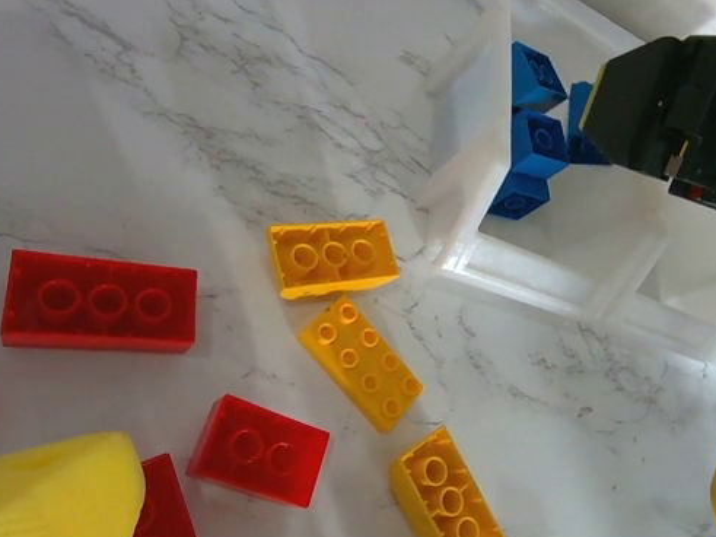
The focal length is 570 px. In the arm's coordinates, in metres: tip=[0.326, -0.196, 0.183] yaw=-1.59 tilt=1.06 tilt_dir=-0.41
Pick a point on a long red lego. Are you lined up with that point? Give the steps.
Long red lego: pixel (64, 301)
Spot straight below the gripper: (186, 504)
Gap right in the image ≈ -0.059 m
Gap up in the image ≈ 0.067 m
Image right, in the arm's axes = (cos(yaw), sin(yaw)) = (cos(-1.59), sin(-1.59)) = (-0.019, -1.000)
Image up, in the arm's axes = (-sin(yaw), cos(yaw)) = (1.000, -0.019)
Move = gap right × image right + gap up × image up = -0.059 × (-0.019, -1.000) + 0.067 × (1.000, -0.019) = (0.068, 0.058) m
Goal = tip + move = (0.326, -0.196) + (0.068, 0.058) = (0.394, -0.138) m
Length of the move = √(0.068² + 0.058²) = 0.089 m
Lined up (within 0.02 m)? 0.089 ≥ 0.02, so no
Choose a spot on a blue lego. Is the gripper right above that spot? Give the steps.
Blue lego: pixel (537, 86)
Spot straight below the gripper: (186, 504)
Gap right in the image ≈ 0.139 m
Gap up in the image ≈ 0.229 m
Image right, in the arm's axes = (cos(yaw), sin(yaw)) = (cos(-1.59), sin(-1.59)) = (-0.019, -1.000)
Image up, in the arm's axes = (-sin(yaw), cos(yaw)) = (1.000, -0.019)
Move = gap right × image right + gap up × image up = 0.139 × (-0.019, -1.000) + 0.229 × (1.000, -0.019) = (0.226, -0.143) m
Goal = tip + move = (0.326, -0.196) + (0.226, -0.143) = (0.552, -0.339) m
Length of the move = √(0.226² + (-0.143)²) = 0.267 m
Lined up (within 0.02 m)? 0.267 ≥ 0.02, so no
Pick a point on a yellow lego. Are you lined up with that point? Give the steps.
Yellow lego: pixel (460, 534)
Spot straight below the gripper: (186, 504)
Gap right in the image ≈ 0.124 m
Gap up in the image ≈ -0.009 m
Image right, in the arm's axes = (cos(yaw), sin(yaw)) = (cos(-1.59), sin(-1.59)) = (-0.019, -1.000)
Image up, in the arm's axes = (-sin(yaw), cos(yaw)) = (1.000, -0.019)
Move = gap right × image right + gap up × image up = 0.124 × (-0.019, -1.000) + (-0.009) × (1.000, -0.019) = (-0.011, -0.124) m
Goal = tip + move = (0.326, -0.196) + (-0.011, -0.124) = (0.315, -0.320) m
Length of the move = √((-0.011)² + (-0.124)²) = 0.124 m
Lined up (within 0.02 m)? 0.124 ≥ 0.02, so no
